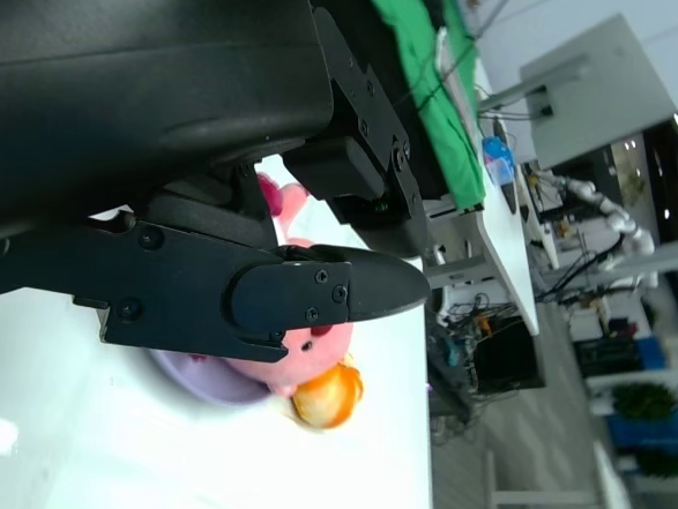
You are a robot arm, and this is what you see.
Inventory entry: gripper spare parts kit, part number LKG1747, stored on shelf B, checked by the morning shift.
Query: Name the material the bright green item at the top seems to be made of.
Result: Fabric
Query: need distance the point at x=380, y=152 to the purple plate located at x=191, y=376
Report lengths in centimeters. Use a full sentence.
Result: The purple plate located at x=191, y=376 lies at a distance from the point at x=380, y=152 of about 26.2 centimeters.
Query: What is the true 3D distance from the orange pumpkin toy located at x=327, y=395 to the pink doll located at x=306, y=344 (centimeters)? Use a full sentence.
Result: The pink doll located at x=306, y=344 lies at a distance from the orange pumpkin toy located at x=327, y=395 of about 11.1 centimeters.
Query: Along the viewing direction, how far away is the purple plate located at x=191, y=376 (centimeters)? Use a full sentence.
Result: From where the picture was taken, the purple plate located at x=191, y=376 is about 33.2 centimeters away.
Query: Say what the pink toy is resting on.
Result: A purple plate
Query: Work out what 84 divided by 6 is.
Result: 84 divided by 6 is 14.
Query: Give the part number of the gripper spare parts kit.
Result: The part number of the gripper spare parts kit is LKG1747.
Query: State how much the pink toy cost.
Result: The photo doesn't show what the pink toy cost, so I can't tell.
